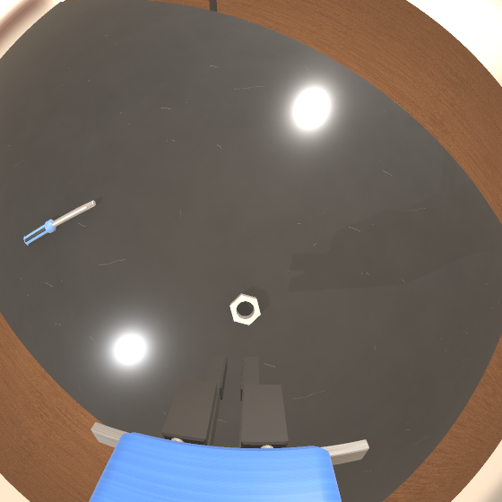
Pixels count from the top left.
Q1. Which way to the screwdriver from the tool tip, left or right?
A1. left

Q2. What 3D move, in the hand's own frame, puts the fingertips on the point at (274, 90)? Use inches.
A2. right 1.5 in, up 9.5 in, forward 6.2 in

Q3. is the gripper right of the point at (319, 411)
A3. no

Q4. Compute the lateral displacement of the point at (44, 302) from the center of the fingertips. Use inches.
A4. left 9.9 in

Q5. The nut: still ahead of the fingertips after they advance 5.8 in in the direction they face?
A5. no

Q6. What's the distance from my viewpoint to the screwdriver? Use inches.
A6. about 8.3 in

Q7. Distance from the jaw tips to the point at (319, 411) along the approach axis? Use inches.
A7. about 2.2 in

Q8. From the tips of the fingers, how far forward along the approach axis is the point at (44, 302)? Use inches.
A8. about 2.7 in

